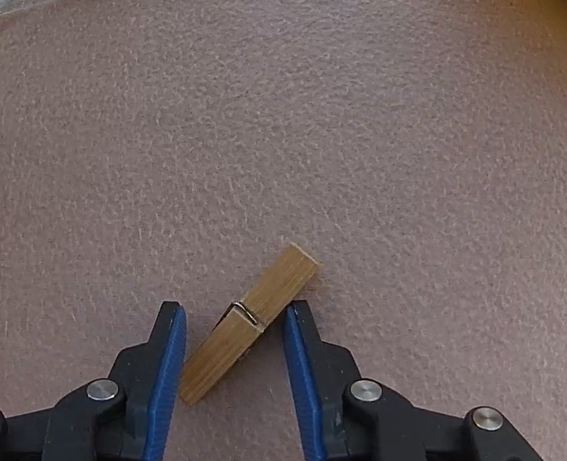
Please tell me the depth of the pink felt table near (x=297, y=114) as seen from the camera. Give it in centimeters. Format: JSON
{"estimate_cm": 14.2}
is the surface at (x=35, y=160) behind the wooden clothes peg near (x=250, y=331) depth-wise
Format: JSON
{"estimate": true}
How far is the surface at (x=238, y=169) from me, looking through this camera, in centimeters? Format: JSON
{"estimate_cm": 13.8}
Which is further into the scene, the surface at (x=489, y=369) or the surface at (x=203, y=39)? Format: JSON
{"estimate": "surface at (x=203, y=39)"}
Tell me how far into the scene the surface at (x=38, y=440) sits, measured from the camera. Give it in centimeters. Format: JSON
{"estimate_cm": 6.2}
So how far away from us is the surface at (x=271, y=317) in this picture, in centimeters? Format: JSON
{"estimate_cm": 12.1}
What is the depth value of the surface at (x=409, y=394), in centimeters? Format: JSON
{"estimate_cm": 12.5}
